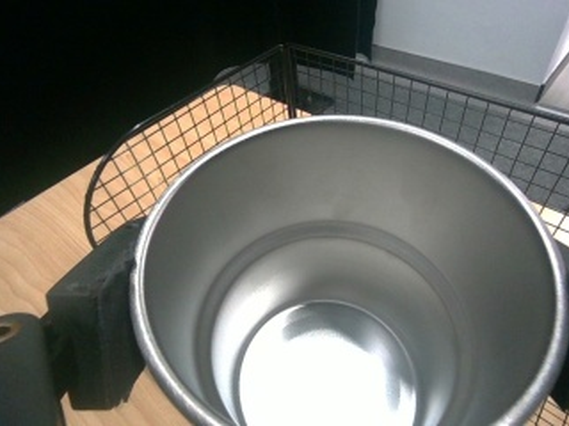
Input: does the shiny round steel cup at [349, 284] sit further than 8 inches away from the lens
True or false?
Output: false
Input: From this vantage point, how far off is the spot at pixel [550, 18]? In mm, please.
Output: 1323 millimetres or so.
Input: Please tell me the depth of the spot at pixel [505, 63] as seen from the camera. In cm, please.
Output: Around 148.7 centimetres.
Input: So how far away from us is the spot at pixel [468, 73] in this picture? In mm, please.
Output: Its depth is about 1602 millimetres.
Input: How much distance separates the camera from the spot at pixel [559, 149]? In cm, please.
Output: Roughly 129.6 centimetres from the viewpoint.
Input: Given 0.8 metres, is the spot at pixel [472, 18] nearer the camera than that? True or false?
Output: false
